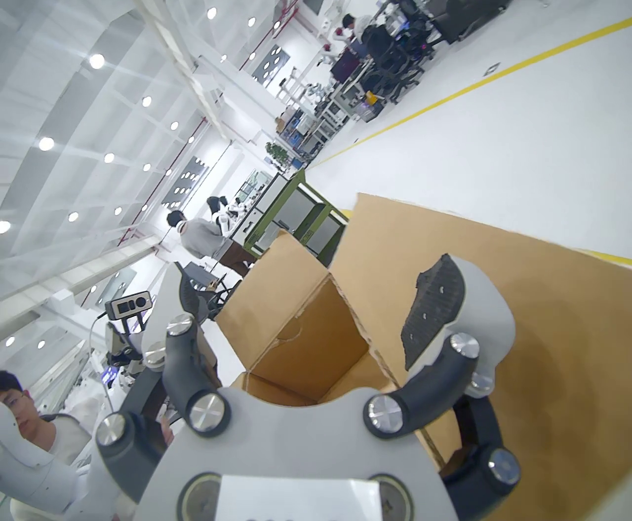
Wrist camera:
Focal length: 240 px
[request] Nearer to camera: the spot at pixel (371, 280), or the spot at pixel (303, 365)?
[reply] The spot at pixel (371, 280), it seems.
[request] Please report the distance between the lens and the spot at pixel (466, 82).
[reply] The depth is 2205 mm.
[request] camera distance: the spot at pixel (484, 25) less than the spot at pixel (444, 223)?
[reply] no
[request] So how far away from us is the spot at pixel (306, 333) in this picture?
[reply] The depth is 353 mm.
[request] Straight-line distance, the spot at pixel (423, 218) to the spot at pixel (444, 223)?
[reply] 21 mm or so.
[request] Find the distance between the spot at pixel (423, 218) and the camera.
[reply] About 176 mm from the camera.
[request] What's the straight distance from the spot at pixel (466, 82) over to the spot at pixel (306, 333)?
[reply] Approximately 3057 mm.
